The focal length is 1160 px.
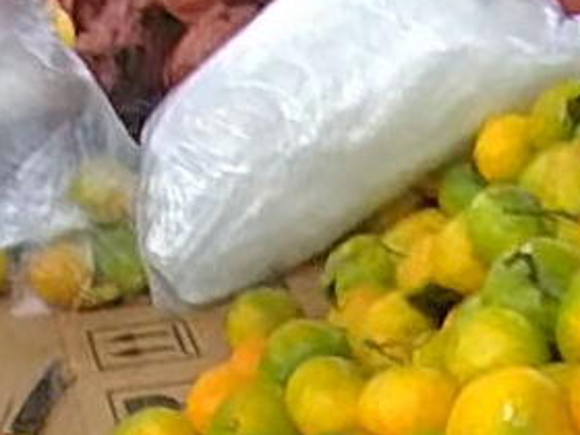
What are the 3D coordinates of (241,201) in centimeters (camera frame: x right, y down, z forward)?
(-3.8, -1.2, 91.2)

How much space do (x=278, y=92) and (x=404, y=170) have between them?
4.44 inches

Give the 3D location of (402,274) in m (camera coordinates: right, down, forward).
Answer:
(0.072, 0.037, 0.778)

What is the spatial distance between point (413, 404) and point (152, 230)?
390mm

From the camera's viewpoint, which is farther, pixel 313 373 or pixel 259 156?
pixel 259 156

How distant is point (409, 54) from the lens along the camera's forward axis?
865 mm

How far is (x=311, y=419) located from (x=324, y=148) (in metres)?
0.319

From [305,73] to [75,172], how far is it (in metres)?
0.188

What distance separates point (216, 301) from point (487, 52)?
0.271m

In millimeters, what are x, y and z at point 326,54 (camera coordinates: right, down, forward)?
(25, -120, 892)

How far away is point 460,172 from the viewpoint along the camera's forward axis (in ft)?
3.073

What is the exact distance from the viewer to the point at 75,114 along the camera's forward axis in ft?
2.886

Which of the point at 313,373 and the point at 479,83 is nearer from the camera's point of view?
the point at 313,373

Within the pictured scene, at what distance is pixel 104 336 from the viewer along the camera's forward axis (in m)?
0.875

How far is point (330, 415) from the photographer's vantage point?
1.962 ft

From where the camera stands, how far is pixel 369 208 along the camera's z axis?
93.1 centimetres

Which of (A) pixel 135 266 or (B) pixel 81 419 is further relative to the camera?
(A) pixel 135 266

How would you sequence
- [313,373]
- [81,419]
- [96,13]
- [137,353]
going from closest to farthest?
[313,373] → [81,419] → [137,353] → [96,13]

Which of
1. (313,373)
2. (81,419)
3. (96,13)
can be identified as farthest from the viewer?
(96,13)

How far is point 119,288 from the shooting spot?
0.919 meters

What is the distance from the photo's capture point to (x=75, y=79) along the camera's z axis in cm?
87.3

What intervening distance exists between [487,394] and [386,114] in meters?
0.427

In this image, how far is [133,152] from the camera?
0.931 meters
